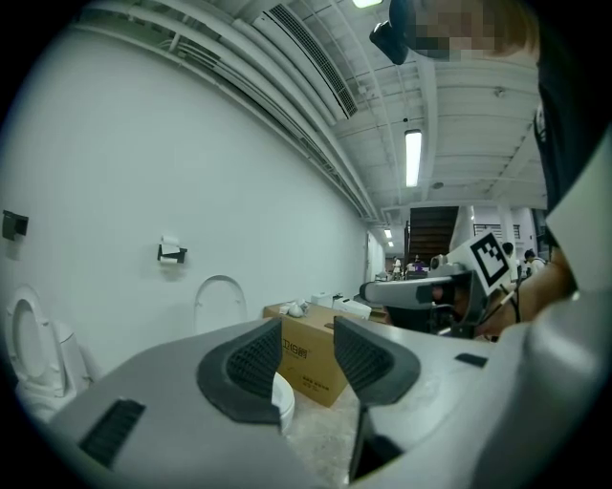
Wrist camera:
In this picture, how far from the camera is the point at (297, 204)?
Approximately 1.72 metres
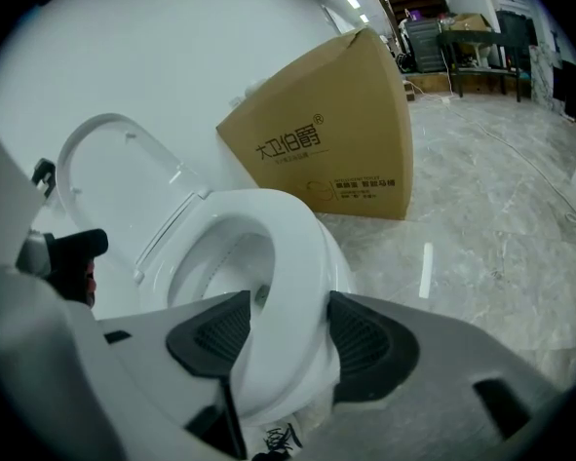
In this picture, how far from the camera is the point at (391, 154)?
Approximately 0.35 metres
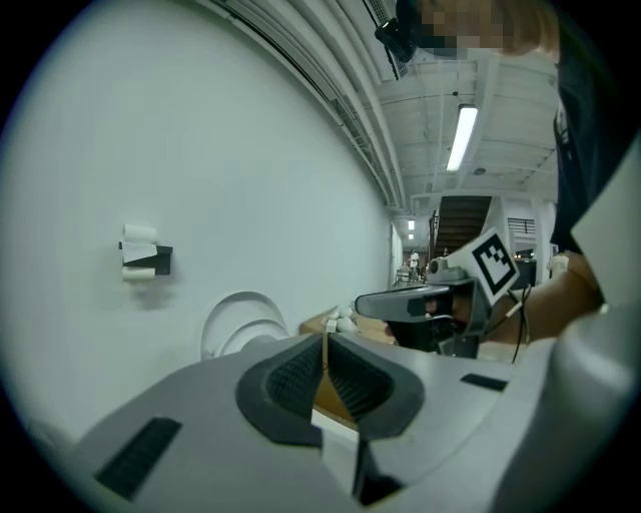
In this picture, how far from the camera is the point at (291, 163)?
Approximately 0.88 metres
